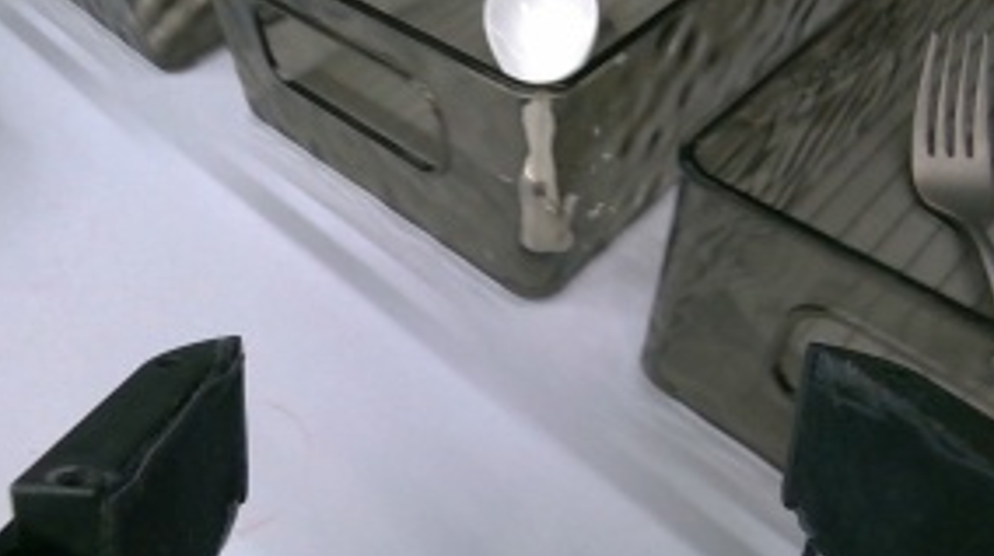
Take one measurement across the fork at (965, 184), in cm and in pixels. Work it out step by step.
Real span ~ 2.3 cm
Edge pixels: (918, 192), (991, 181)
Span in the image = sqrt((991 - 918)**2 + (192 - 181)**2) = 74 px
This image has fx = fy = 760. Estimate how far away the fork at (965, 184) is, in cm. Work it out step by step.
Depth = focal length * real span / span in the image = 760 * 2.3 / 74 = 23.6 cm
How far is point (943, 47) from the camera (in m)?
0.275
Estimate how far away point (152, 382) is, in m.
0.082
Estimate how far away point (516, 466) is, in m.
0.197
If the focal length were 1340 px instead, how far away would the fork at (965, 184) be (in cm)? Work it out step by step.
Depth = focal length * real span / span in the image = 1340 * 2.3 / 74 = 41.6 cm
